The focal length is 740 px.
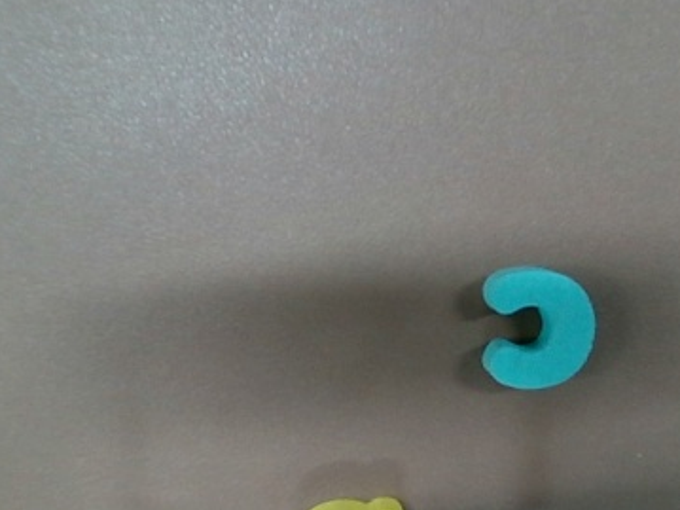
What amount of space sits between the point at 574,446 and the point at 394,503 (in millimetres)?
41

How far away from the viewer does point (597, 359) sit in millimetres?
152

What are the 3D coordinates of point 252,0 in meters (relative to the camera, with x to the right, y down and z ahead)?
(-0.017, -0.049, 0.146)

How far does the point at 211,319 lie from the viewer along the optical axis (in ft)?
0.503

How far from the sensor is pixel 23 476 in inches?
6.22

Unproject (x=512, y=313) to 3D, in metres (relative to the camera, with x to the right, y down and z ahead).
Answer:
(0.036, 0.012, 0.151)

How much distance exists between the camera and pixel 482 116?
14.7cm

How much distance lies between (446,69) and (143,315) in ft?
0.260

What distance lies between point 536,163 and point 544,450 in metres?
0.061

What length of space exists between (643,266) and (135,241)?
4.12 inches

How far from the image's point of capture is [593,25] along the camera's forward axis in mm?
144

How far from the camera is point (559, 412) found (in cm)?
15.3

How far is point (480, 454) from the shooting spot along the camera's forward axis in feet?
0.508

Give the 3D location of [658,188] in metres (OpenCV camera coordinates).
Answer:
(0.065, -0.014, 0.147)

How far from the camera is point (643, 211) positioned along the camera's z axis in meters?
0.148

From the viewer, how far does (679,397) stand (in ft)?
0.499

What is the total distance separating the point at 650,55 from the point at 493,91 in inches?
1.27

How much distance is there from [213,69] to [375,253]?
48mm
